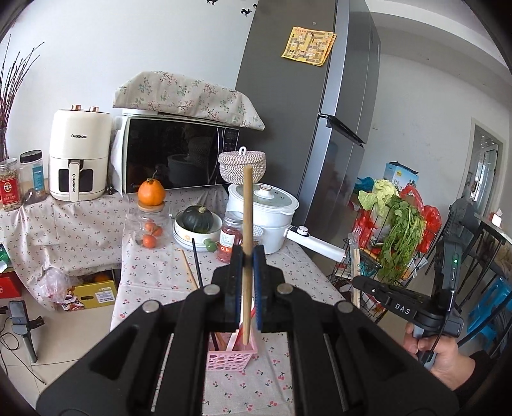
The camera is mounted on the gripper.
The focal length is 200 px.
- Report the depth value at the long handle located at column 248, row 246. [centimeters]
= 12.1
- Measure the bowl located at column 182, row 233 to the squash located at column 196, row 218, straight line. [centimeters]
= 6.0
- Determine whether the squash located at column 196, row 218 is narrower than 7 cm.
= No.
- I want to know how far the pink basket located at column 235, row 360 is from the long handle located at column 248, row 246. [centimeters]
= 25.2
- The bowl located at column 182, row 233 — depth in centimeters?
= 54.2
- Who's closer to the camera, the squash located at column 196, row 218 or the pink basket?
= pink basket
